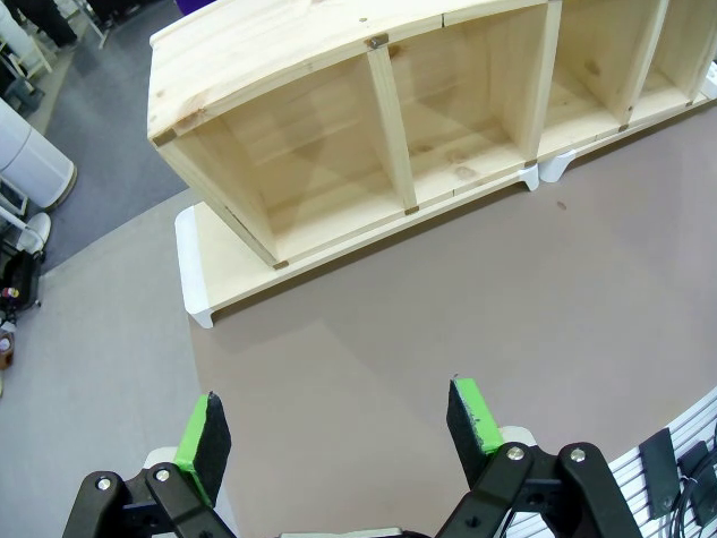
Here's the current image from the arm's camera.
How far away from the viewer does the surface at column 124, row 463 sit?
Answer: 111.3 centimetres
Tell me which of the surface at column 551, row 283 and the surface at column 95, row 36 sits nearer to the lens.
Answer: the surface at column 551, row 283
Based on this photo, what's the distance between the surface at column 95, row 36 and the surface at column 699, row 167?
Answer: 415.9 centimetres
What's the range from the camera to the surface at column 699, row 167?
Answer: 52.9 centimetres
